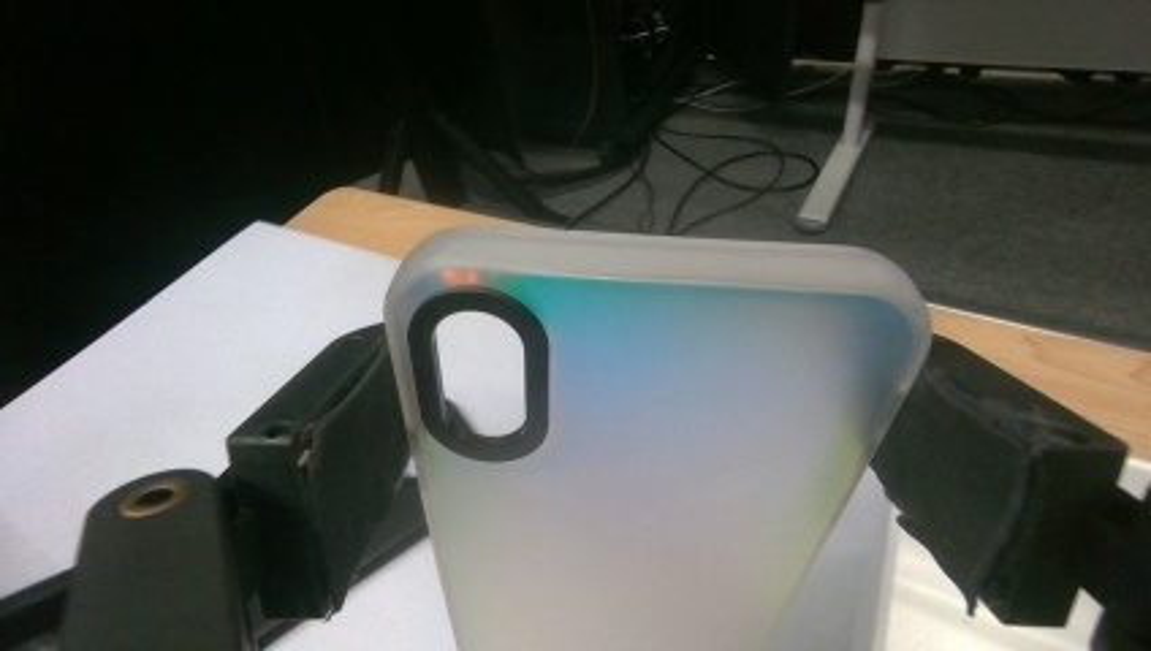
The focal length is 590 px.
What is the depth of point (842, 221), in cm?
140.0
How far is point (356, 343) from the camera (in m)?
0.084
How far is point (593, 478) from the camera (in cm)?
8.6
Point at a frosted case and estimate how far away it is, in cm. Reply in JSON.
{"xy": [628, 522], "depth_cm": 9.1}
